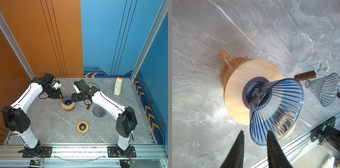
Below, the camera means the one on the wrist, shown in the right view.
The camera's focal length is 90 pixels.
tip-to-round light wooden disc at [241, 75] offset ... Left by 22 mm, up by 27 mm, forward by 81 mm.
